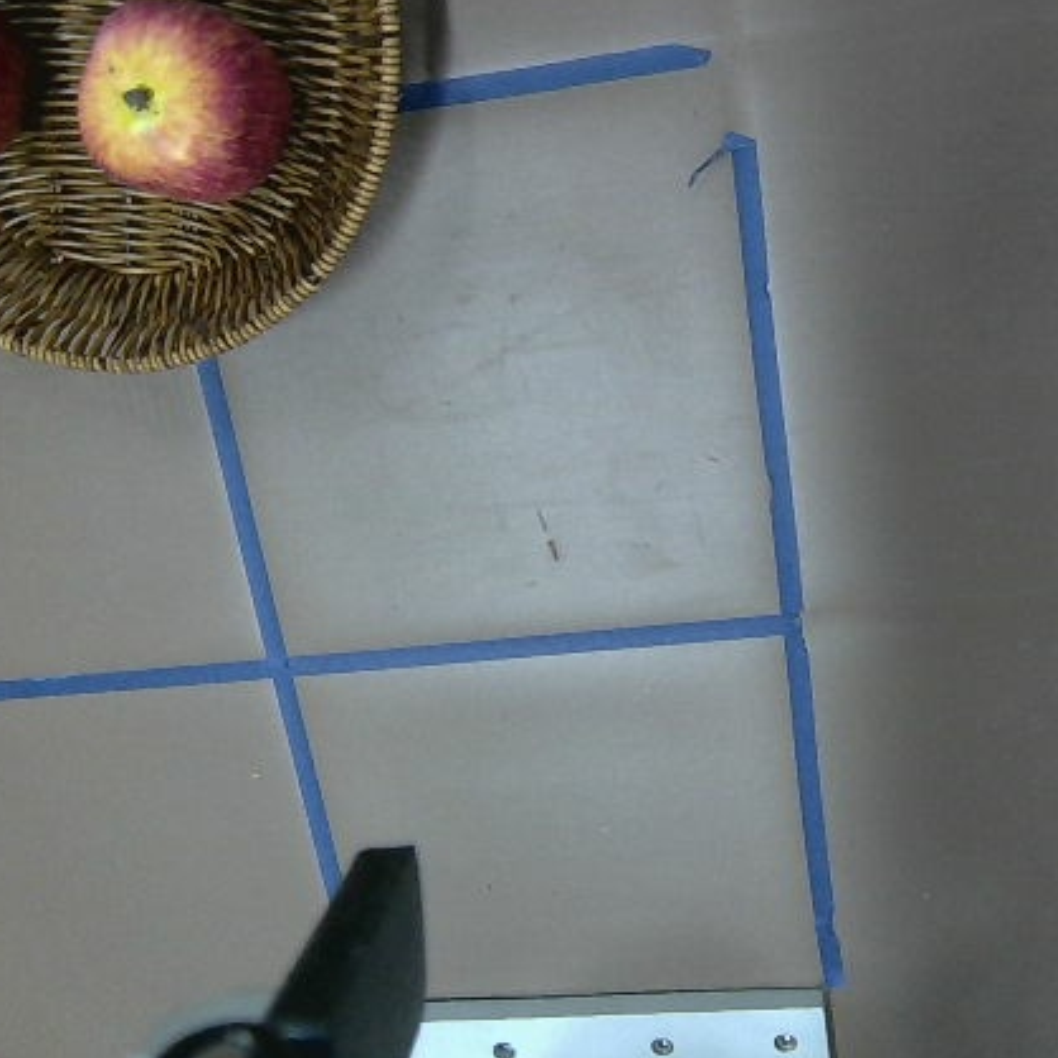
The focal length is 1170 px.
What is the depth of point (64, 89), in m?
0.47
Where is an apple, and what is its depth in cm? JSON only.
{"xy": [183, 92], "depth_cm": 40.8}
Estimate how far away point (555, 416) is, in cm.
50.0
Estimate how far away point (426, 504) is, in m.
0.52
